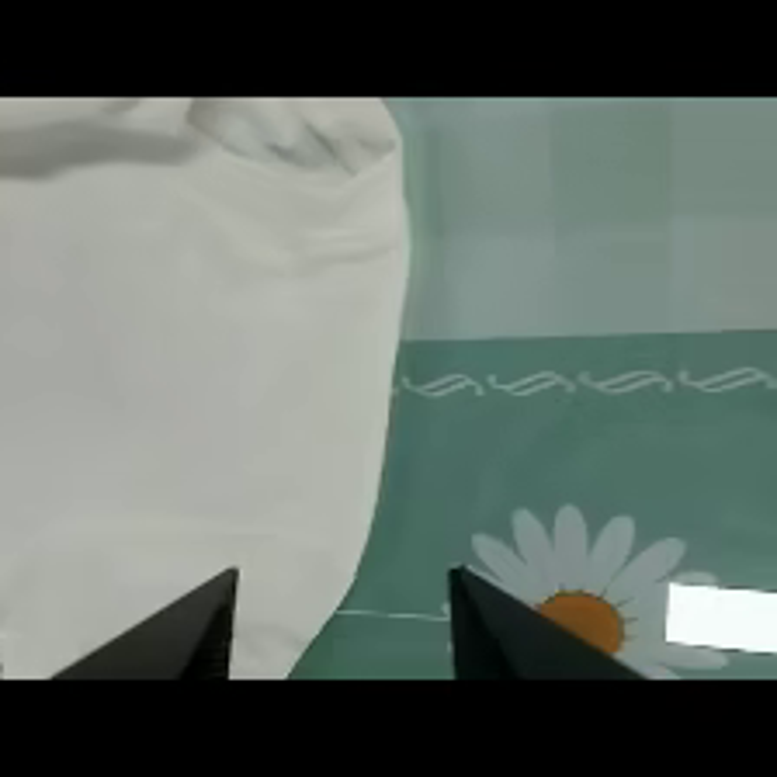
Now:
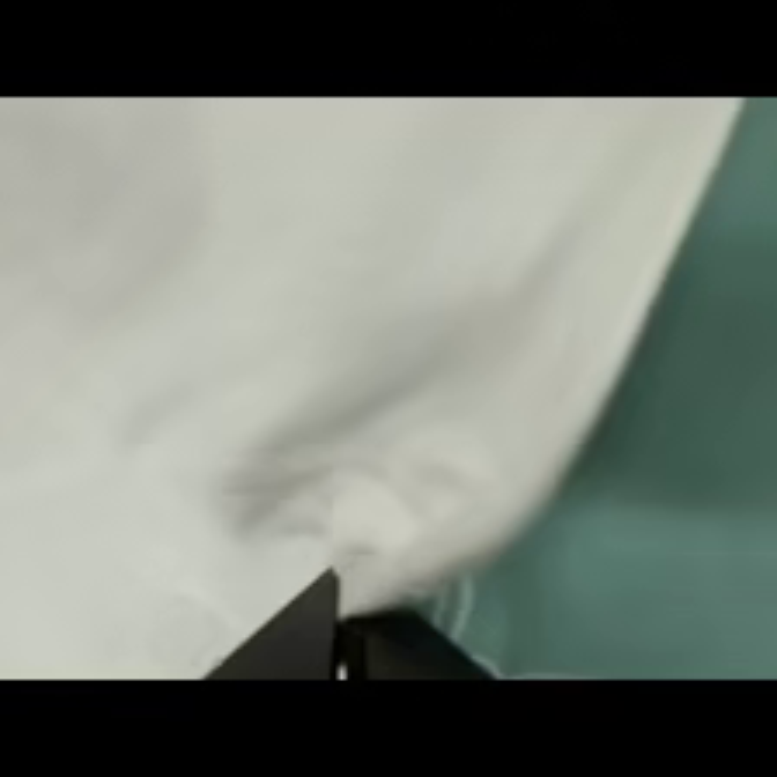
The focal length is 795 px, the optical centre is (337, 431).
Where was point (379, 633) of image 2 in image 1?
on the gripper
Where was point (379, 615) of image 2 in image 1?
on the gripper
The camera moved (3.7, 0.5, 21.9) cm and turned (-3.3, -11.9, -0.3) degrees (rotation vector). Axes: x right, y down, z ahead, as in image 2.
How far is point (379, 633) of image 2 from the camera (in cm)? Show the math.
Match in image 1: it moves with the camera, so can't triangulate
Depth by eye ≈ 15.3 cm
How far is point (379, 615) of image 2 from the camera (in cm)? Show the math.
Match in image 1: it moves with the camera, so can't triangulate
Depth by eye ≈ 16.1 cm
